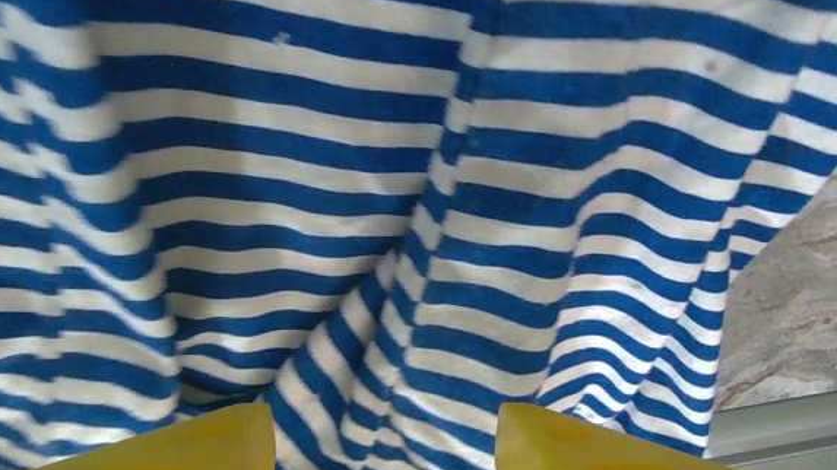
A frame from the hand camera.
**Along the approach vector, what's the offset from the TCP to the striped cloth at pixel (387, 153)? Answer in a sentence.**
The axial distance from the jaws to the striped cloth at pixel (387, 153) is 2.7 centimetres.

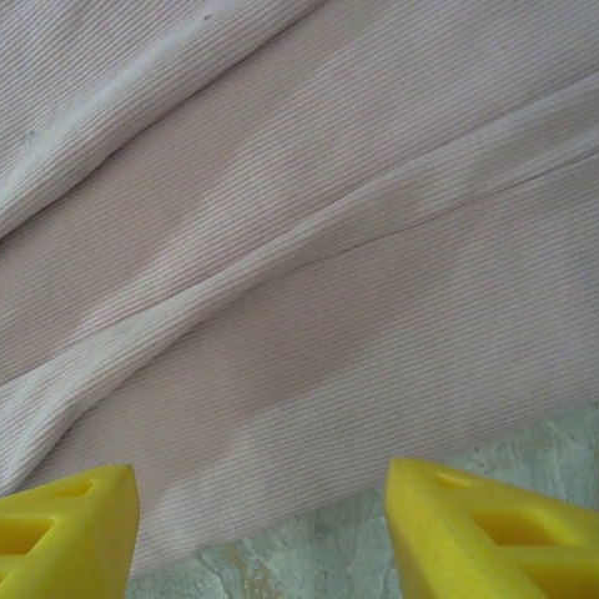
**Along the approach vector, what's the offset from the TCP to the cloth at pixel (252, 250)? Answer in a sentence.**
The axial distance from the jaws to the cloth at pixel (252, 250) is 7.4 centimetres.

